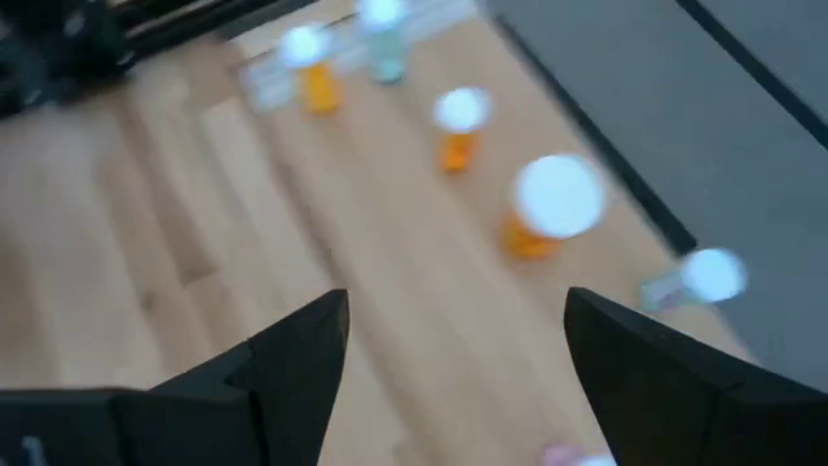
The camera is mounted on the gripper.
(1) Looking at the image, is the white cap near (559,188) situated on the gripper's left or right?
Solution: right
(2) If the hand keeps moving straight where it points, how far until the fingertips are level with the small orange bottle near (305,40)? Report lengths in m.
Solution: 0.185 m
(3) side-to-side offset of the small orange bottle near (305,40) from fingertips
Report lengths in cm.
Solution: left: 8.1 cm
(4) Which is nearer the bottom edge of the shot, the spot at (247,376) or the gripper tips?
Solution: the spot at (247,376)
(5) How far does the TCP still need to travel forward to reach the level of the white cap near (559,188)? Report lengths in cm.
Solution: 12.0 cm
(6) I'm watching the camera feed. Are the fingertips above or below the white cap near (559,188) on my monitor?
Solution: below
